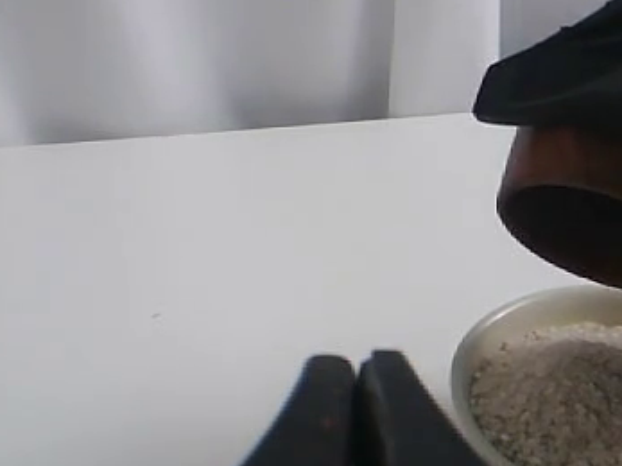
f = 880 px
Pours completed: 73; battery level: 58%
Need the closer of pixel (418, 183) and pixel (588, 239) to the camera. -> Pixel (588, 239).
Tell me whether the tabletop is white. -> Yes, the tabletop is white.
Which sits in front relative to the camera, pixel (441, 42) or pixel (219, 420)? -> Pixel (219, 420).
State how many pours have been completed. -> 73 pours have been completed.
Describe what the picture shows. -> A brown, cup-like container is tilted above a bowl of grainy material on a white surface, with dark gripper fingers at the bottom edge.
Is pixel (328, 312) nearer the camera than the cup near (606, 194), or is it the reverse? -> The cup near (606, 194).
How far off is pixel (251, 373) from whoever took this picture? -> 43.6 centimeters.
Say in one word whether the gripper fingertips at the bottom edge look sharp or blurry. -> Blurry
